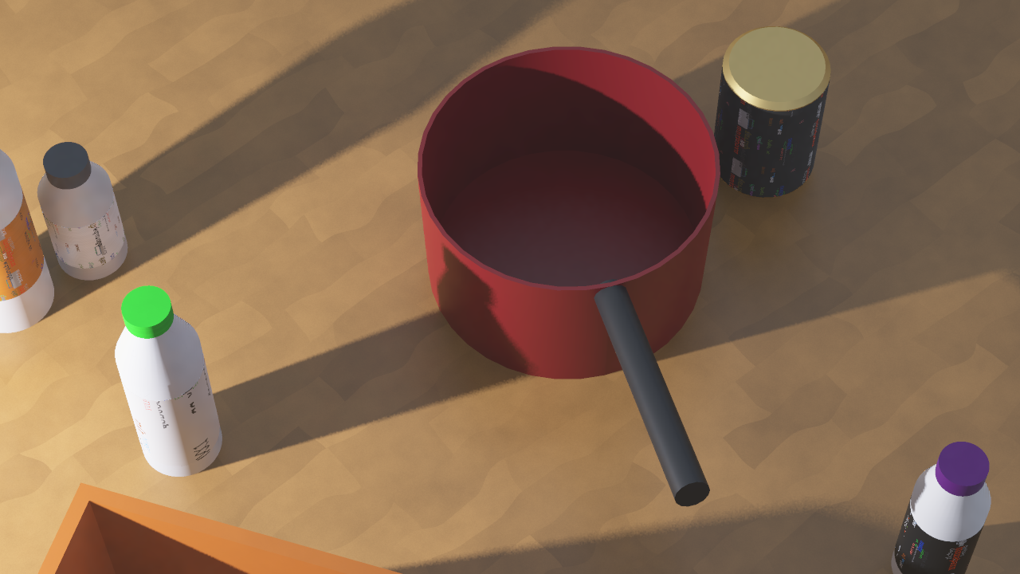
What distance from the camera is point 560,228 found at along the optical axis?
5.066 ft

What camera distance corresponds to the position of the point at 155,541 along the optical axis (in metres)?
1.261

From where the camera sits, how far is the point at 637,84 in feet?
4.922

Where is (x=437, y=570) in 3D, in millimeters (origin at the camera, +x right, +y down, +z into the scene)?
(-46, 182, 1403)

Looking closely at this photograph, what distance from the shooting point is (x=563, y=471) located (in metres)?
1.442

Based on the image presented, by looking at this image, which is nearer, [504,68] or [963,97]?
[504,68]

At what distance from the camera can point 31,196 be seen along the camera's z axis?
1.567m

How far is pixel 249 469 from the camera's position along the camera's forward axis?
1.444m

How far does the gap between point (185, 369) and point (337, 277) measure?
0.206 meters

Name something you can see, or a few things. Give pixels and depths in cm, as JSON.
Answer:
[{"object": "pot", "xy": [573, 213], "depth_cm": 155.1}, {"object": "bottle", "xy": [81, 213], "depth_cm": 146.4}]

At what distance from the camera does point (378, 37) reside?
1.646m

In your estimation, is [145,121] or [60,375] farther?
[145,121]

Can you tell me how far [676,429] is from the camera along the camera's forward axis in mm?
1302

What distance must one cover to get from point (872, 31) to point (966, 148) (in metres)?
0.125

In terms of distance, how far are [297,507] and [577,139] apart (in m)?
0.344

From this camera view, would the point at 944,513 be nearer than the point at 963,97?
Yes

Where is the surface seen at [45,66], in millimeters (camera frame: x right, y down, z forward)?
(-348, -165, 1632)

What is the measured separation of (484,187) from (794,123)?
230 mm
